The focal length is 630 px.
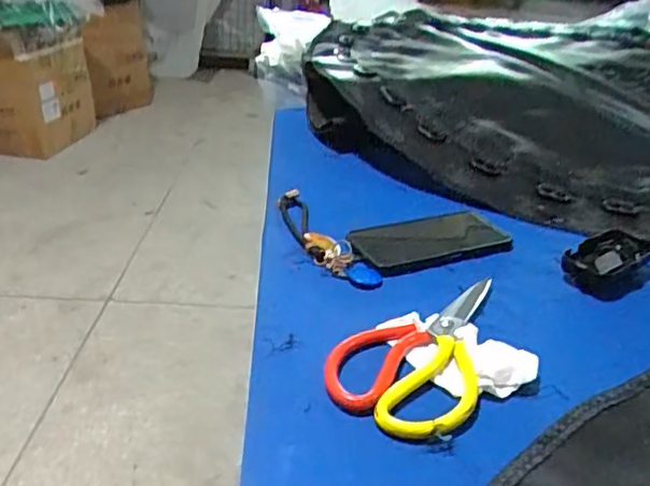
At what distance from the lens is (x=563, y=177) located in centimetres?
83.1

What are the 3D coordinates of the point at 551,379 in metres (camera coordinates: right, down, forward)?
(0.173, 0.104, 0.480)

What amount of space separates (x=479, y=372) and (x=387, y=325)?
8.7cm

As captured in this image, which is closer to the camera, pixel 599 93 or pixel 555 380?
pixel 555 380

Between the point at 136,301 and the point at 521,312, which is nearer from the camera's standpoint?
the point at 521,312

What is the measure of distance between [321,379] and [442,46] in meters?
0.878

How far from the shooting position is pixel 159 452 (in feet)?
4.365

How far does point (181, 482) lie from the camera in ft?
4.150

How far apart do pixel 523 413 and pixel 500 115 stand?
1.854 feet

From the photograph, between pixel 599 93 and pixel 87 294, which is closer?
pixel 599 93

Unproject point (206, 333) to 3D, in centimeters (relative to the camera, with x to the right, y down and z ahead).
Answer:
(-32.6, 24.9, 172.1)

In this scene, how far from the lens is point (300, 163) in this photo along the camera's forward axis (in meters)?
0.945

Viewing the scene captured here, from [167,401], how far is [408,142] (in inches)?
36.46

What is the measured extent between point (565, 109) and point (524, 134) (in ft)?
0.547

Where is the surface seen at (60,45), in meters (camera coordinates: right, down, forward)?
(-1.031, -0.770, 2.453)

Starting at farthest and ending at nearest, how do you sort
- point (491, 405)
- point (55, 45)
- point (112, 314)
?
point (55, 45), point (112, 314), point (491, 405)

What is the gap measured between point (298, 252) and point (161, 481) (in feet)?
2.790

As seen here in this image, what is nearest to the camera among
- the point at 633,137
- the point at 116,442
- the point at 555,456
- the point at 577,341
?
the point at 555,456

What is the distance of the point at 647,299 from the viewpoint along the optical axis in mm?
597

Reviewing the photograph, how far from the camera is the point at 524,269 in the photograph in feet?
2.042

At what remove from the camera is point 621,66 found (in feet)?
4.064

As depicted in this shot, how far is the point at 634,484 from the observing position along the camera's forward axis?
39.0cm

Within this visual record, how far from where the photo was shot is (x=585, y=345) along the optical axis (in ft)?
1.774
